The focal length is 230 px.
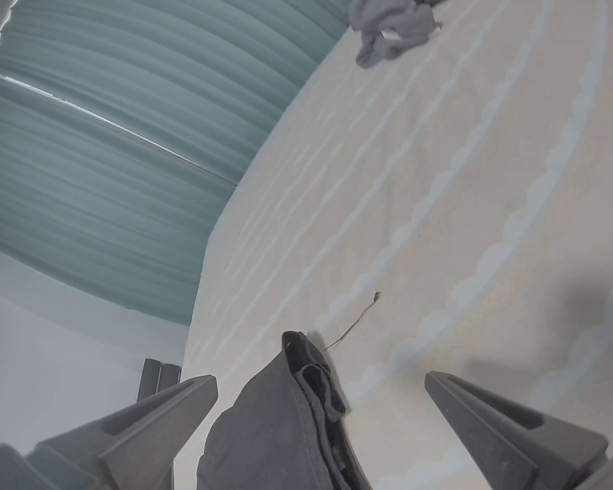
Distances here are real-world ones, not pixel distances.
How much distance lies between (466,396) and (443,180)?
6.51 inches

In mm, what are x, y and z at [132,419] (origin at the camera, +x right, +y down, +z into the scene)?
(-49, 46, 43)

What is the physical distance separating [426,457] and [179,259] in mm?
2099

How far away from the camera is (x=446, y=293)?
13.3 centimetres

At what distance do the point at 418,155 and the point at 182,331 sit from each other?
2610mm

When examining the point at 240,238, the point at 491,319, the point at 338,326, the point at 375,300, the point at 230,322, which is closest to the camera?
the point at 491,319

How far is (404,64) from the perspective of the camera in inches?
11.93

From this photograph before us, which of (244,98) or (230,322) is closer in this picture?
(230,322)

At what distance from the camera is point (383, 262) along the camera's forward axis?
0.190 meters

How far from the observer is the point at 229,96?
1.287 meters

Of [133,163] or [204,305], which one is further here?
[133,163]

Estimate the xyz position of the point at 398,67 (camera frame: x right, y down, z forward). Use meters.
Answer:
(0.148, -0.299, 0.314)

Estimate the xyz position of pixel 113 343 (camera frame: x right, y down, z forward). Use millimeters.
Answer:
(-1755, 845, 1584)

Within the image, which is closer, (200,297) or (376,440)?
(376,440)

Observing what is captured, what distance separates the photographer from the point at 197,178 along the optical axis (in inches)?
60.05

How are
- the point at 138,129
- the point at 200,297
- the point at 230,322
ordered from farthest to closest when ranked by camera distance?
the point at 138,129 → the point at 200,297 → the point at 230,322

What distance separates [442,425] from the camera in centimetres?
9.5

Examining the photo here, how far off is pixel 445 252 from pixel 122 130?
1.855 meters

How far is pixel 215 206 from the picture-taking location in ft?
5.485

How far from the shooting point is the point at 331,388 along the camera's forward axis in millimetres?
166

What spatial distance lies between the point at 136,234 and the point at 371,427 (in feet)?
6.801

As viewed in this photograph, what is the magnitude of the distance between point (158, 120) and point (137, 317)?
182.9 cm

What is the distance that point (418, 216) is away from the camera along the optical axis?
17.9cm
